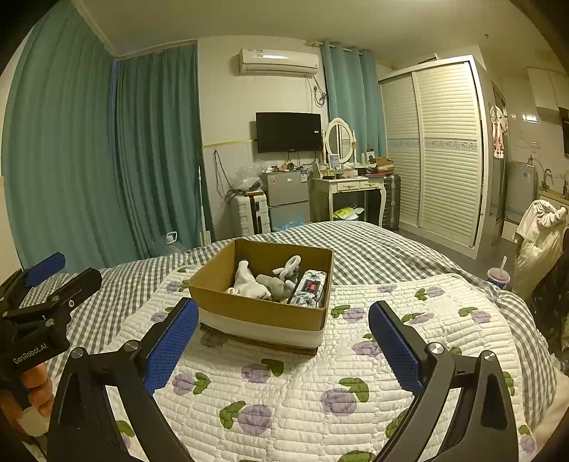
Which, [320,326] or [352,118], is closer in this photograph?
[320,326]

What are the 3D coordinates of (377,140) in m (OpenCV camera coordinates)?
(1.216, -1.271, 2.456)

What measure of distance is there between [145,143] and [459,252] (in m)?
3.406

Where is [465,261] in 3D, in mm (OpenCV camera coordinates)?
(1744, 223, 1561)

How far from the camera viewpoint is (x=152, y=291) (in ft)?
1.554

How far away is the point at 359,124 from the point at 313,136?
26.34 inches

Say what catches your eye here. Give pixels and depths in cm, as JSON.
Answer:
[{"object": "suitcase", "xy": [247, 214], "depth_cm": 186.2}, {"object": "patterned pack", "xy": [309, 291], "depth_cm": 34.2}, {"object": "dressing table", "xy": [349, 187], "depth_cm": 210.2}, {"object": "grey checked blanket", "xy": [373, 248], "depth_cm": 59.6}, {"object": "brown cardboard box", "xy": [256, 307], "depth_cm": 29.6}, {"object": "small fridge", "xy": [286, 198], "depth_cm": 197.4}]

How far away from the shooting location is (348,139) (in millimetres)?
2319

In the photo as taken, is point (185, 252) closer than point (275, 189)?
Yes

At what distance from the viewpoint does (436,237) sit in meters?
2.030

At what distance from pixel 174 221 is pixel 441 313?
2285 mm

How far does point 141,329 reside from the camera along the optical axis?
35.5cm

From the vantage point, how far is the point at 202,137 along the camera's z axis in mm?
1909

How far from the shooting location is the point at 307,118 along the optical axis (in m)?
2.105

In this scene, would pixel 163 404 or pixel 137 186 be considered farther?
pixel 137 186

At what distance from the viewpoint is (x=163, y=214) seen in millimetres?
1998

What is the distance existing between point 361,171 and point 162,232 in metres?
2.256

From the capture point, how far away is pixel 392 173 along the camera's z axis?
2.254 m
